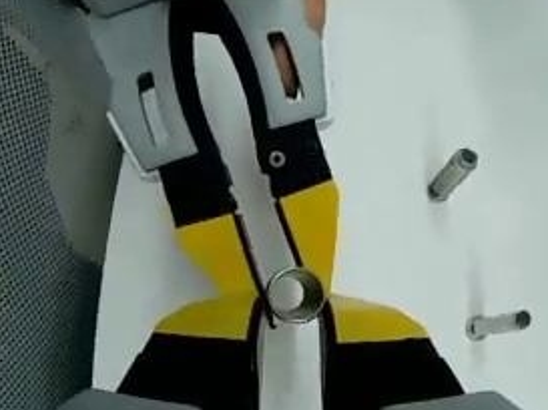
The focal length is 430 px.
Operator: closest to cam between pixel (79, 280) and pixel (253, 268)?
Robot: Pixel (253, 268)
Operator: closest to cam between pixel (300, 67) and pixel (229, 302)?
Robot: Pixel (229, 302)
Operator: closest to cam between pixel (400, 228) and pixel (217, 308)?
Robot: Pixel (217, 308)
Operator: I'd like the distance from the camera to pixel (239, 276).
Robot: 149 mm
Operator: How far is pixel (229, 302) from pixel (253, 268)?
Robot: 35 mm
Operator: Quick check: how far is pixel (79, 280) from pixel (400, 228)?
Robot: 227 mm
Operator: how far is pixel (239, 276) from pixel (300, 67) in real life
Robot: 77 mm
